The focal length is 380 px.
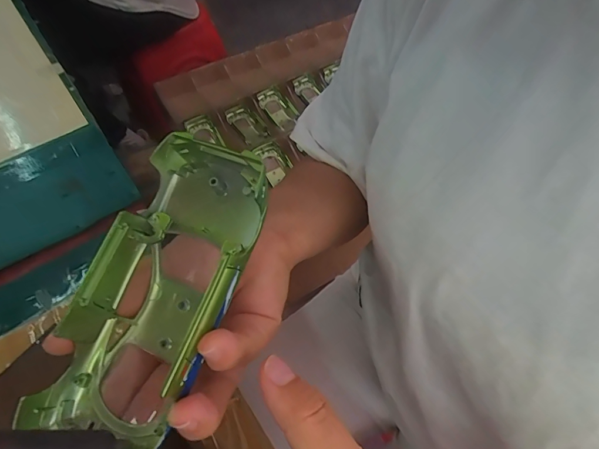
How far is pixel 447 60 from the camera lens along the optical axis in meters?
0.195

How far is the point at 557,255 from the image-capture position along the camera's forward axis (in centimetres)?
16.6

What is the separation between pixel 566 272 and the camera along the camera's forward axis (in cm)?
16.3

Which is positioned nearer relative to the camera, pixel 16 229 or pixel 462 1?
pixel 462 1

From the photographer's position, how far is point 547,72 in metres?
0.159

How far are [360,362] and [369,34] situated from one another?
1.110 ft

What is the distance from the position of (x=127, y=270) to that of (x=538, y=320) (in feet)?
0.604

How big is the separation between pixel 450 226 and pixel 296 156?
1.853 feet

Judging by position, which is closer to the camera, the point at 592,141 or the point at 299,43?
the point at 592,141

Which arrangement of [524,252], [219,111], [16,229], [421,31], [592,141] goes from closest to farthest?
[592,141] → [524,252] → [421,31] → [16,229] → [219,111]

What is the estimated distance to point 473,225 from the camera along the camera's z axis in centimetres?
19.0

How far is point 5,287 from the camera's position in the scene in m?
0.255

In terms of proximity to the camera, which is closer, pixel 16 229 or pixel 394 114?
pixel 394 114

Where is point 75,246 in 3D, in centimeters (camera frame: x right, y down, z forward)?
(-16.2, 1.6, 27.5)

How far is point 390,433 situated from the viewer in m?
0.453

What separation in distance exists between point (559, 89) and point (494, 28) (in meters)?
0.045

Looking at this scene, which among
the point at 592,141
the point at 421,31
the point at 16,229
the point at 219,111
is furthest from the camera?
the point at 219,111

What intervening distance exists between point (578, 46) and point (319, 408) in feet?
0.565

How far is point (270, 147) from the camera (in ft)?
2.290

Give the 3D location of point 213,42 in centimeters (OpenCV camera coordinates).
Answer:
(-26.9, -56.7, 118.5)

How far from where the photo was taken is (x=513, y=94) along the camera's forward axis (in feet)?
0.556

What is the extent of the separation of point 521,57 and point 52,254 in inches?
12.04

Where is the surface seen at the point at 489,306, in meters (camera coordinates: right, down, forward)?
(0.094, 0.041, 0.189)
